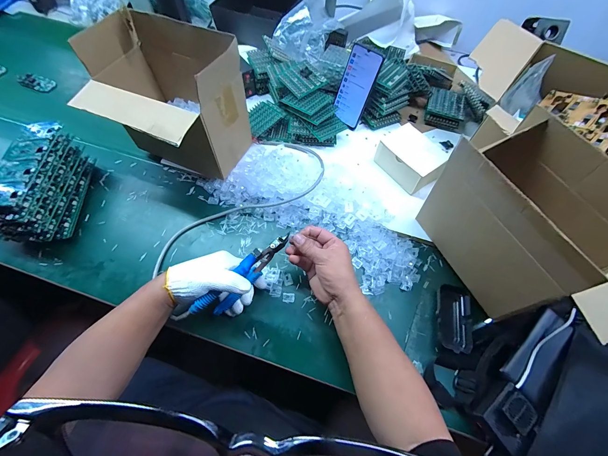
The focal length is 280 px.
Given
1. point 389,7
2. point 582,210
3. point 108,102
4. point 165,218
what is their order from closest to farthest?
1. point 582,210
2. point 108,102
3. point 165,218
4. point 389,7

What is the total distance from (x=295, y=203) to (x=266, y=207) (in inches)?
2.36

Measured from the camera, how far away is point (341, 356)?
467mm

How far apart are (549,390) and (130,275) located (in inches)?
27.69

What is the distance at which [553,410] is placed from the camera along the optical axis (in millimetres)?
390

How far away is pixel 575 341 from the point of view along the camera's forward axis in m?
0.448

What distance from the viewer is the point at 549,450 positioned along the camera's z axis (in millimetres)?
384

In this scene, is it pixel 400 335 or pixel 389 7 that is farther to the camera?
pixel 389 7

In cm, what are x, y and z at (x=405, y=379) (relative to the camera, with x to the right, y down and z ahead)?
(13.7, 20.5, 38.7)

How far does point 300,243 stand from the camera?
45.7cm

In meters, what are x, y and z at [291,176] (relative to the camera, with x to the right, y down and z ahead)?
(-0.026, -0.103, 0.576)

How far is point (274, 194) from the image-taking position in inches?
22.60

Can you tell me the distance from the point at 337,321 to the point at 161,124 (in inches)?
16.33

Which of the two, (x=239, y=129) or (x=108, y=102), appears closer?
(x=108, y=102)

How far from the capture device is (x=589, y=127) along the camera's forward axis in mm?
498

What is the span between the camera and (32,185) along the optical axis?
0.487 metres

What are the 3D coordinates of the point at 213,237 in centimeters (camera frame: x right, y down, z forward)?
(-17.9, 1.9, 56.4)

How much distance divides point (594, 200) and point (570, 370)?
0.252 m

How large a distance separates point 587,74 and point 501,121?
0.773 ft

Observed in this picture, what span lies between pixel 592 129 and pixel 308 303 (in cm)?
57.8

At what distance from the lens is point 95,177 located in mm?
599

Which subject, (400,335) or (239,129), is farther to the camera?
(239,129)

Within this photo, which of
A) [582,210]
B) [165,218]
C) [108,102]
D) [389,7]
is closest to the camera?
[582,210]
